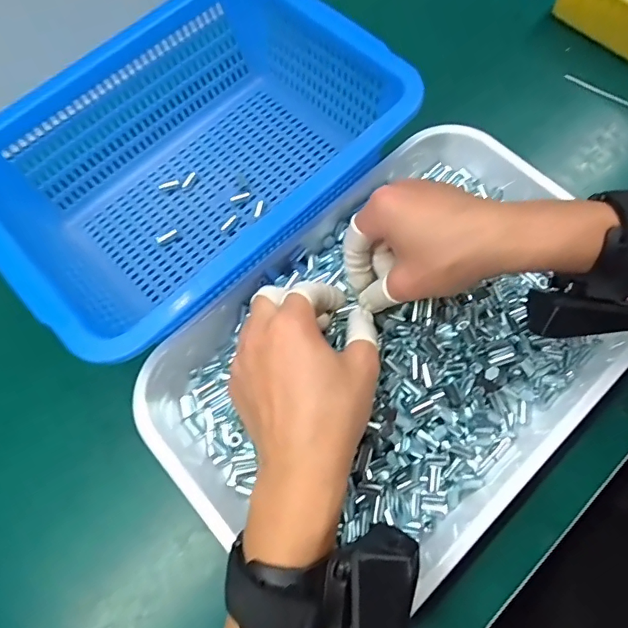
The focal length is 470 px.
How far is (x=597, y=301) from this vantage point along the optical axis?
268mm

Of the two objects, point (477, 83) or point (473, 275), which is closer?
point (473, 275)

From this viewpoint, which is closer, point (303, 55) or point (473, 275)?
point (473, 275)

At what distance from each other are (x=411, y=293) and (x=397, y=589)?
159 mm

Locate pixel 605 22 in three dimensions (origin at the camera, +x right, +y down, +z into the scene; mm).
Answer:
(280, -279, 423)

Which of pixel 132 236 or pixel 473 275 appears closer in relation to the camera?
pixel 473 275

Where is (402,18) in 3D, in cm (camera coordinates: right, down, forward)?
(10.3, -34.2, 53.0)

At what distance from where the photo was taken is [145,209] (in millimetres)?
446

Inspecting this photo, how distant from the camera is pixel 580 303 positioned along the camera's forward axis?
0.270 meters

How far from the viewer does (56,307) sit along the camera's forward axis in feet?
1.034

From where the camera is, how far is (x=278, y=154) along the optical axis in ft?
1.476

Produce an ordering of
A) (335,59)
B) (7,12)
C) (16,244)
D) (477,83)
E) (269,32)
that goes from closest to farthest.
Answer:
(16,244) → (335,59) → (269,32) → (477,83) → (7,12)

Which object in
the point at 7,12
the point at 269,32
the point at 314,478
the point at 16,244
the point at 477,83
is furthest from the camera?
the point at 7,12

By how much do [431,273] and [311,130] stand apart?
25.1 cm

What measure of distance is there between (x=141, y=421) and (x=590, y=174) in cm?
41.9

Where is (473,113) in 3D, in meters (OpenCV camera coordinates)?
(0.170, -0.213, 0.483)

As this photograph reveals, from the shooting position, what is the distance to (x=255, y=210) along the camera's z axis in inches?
16.84

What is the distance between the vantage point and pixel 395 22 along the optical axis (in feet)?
1.768

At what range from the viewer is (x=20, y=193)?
0.392m

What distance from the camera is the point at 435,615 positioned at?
31.4cm

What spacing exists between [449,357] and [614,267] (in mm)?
119

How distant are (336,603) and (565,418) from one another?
8.01 inches

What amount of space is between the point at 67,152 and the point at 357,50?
258 mm
